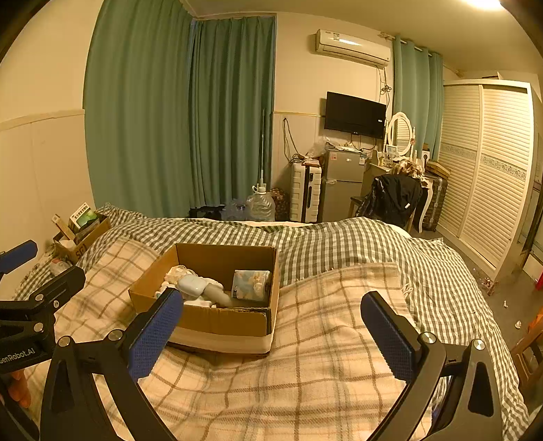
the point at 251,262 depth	419 mm.
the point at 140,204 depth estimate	1281 mm.
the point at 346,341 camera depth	244 mm.
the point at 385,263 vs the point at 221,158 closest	The point at 385,263.
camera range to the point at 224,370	250 mm.
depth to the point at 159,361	232 mm.
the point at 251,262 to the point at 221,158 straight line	2127 mm.
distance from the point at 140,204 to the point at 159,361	1325 mm.
